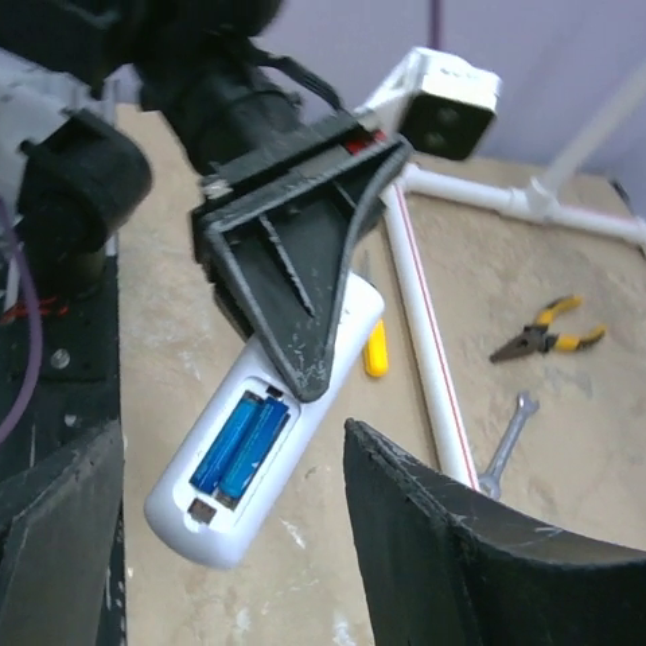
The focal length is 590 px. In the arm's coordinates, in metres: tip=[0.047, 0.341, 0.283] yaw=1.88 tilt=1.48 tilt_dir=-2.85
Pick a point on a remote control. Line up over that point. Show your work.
Remote control: at (178, 505)
Going straight down, the gripper lands at: (172, 557)
Gap right in the picture: about -0.001 m
Gap up in the picture: about 0.016 m
Picture right, in the arm's axes = (cos(yaw), sin(yaw)) = (cos(1.88), sin(1.88)) = (-0.304, 0.953)
Picture up, in the arm's axes = (-sin(yaw), cos(yaw)) = (-0.953, -0.304)
Move = gap right * picture right + gap up * picture up = -0.001 * (-0.304, 0.953) + 0.016 * (-0.953, -0.304) = (-0.015, -0.006) m
New position = tip + move = (0.047, 0.341) + (-0.015, -0.006) = (0.032, 0.335) m
Length of the move = sqrt((-0.015)^2 + (-0.006)^2) = 0.016 m
Lined up to begin with (within 0.02 m)? 0.016 < 0.02, so yes
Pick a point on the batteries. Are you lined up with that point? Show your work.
Batteries: at (241, 446)
Going straight down, the gripper lands at: (172, 557)
Gap right in the picture: about 0.021 m
Gap up in the picture: about 0.039 m
Picture right, in the arm's axes = (cos(yaw), sin(yaw)) = (cos(1.88), sin(1.88)) = (-0.304, 0.953)
Picture up, in the arm's axes = (-sin(yaw), cos(yaw)) = (-0.953, -0.304)
Move = gap right * picture right + gap up * picture up = 0.021 * (-0.304, 0.953) + 0.039 * (-0.953, -0.304) = (-0.044, 0.008) m
New position = tip + move = (0.047, 0.341) + (-0.044, 0.008) = (0.003, 0.349) m
Length of the move = sqrt((-0.044)^2 + 0.008^2) = 0.045 m
Lined up (within 0.02 m)? 0.045 >= 0.02, so no
